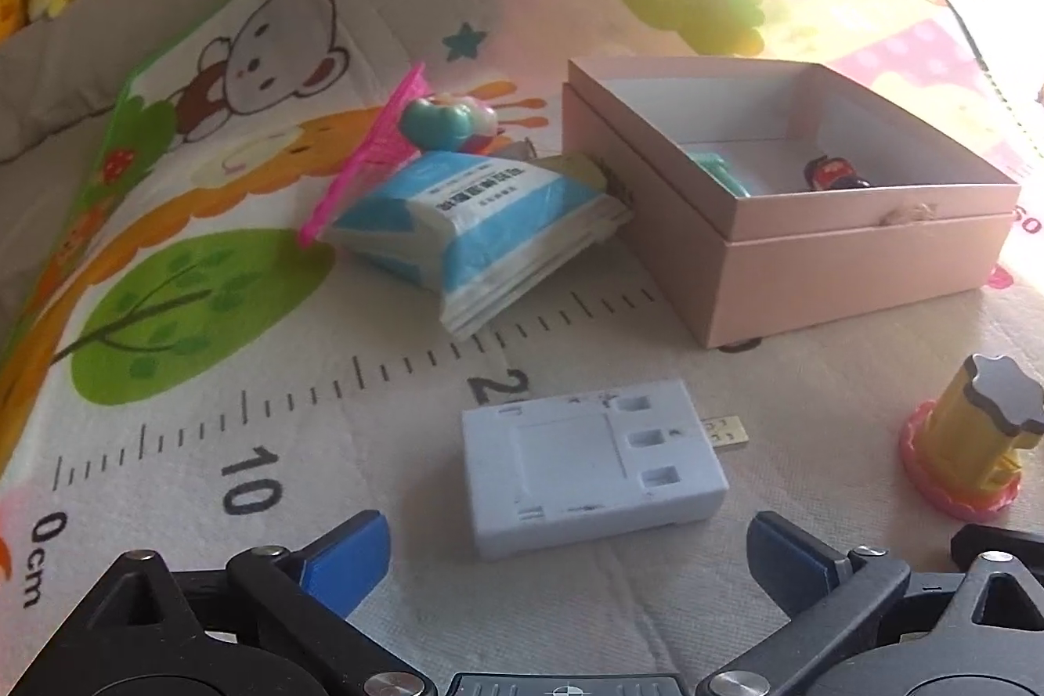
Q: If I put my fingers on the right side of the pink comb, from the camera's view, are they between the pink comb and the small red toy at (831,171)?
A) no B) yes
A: B
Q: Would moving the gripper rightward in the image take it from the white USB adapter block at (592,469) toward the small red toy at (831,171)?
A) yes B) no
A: A
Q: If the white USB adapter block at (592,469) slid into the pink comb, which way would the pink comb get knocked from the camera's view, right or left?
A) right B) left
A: B
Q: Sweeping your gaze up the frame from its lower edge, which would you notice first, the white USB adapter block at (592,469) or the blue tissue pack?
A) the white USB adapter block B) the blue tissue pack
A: A
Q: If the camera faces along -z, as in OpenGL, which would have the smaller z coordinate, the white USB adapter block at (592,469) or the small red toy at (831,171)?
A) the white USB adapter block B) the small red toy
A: B
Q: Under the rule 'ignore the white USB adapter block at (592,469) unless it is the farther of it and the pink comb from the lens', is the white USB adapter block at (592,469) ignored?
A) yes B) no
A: A
